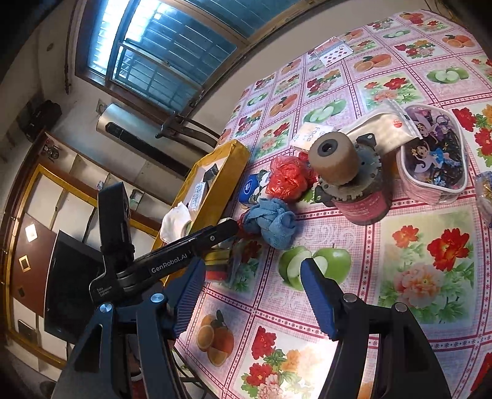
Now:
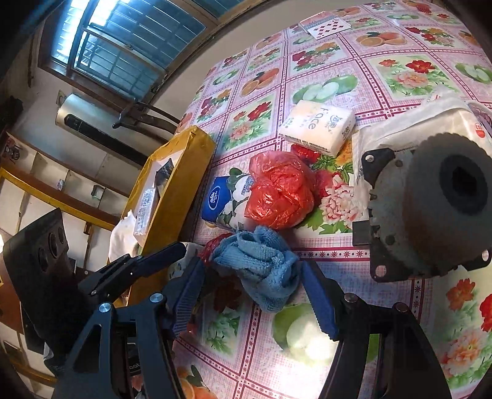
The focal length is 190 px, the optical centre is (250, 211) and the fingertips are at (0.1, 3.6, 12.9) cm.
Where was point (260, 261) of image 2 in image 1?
[270, 211]
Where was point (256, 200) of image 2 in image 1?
[272, 183]
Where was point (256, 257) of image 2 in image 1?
[268, 209]
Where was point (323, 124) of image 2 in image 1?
[315, 137]
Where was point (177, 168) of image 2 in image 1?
[222, 169]
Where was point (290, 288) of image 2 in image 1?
[289, 229]
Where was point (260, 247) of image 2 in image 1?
[271, 203]
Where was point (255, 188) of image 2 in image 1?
[272, 176]
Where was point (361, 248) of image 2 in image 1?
[333, 209]
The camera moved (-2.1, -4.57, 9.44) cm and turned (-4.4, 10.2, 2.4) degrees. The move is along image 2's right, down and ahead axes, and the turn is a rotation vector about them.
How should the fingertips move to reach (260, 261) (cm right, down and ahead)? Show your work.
Match in image 1: (270, 211)
Lens distortion: small
With the camera's turn undone = (270, 211) rotated by (4.4, -10.2, -2.4) degrees = (236, 196)
Parallax in y = 196 - 261 = -65 px
Pixels from centre = 196 - 211 = -15 px
Depth = (focal length * move down - pixels from centre * move ahead) / parallax = (190 * (-4.57) - (-15) * 9.44) / (-65) = (-868.3 - (-141.6)) / (-65) = -726.7 / (-65) = 11.2 cm
Right of the camera = (x - centre x) * depth / focal length = (260 - 250) * 11.2 / 190 = 0.6 cm
Down from the camera = (y - centre y) * depth / focal length = (261 - 211) * 11.2 / 190 = 2.9 cm
From the fingertips = (right, down, depth) - fingertips = (0.6, 2.9, 11.2) - (0.1, 3.6, 12.9) = (0.5, -0.7, -1.7) cm
Between the fingers? maybe
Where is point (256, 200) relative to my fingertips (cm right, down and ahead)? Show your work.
Match in image 1: (272, 183)
Lens distortion: small
With the camera's turn undone = (272, 183) rotated by (4.4, -10.2, -2.4) degrees = (237, 168)
Parallax in y = 168 - 200 = -32 px
Pixels from centre = 168 - 211 = -43 px
Depth = (focal length * move down - pixels from centre * move ahead) / parallax = (190 * (-4.57) - (-43) * 9.44) / (-32) = (-868.3 - (-405.92)) / (-32) = -462.38 / (-32) = 14.4 cm
Right of the camera = (x - centre x) * depth / focal length = (256 - 250) * 14.4 / 190 = 0.5 cm
Down from the camera = (y - centre y) * depth / focal length = (200 - 211) * 14.4 / 190 = -0.8 cm
From the fingertips = (right, down, depth) - fingertips = (0.5, -0.8, 14.4) - (0.1, 3.6, 12.9) = (0.4, -4.4, 1.5) cm
Between the fingers? no
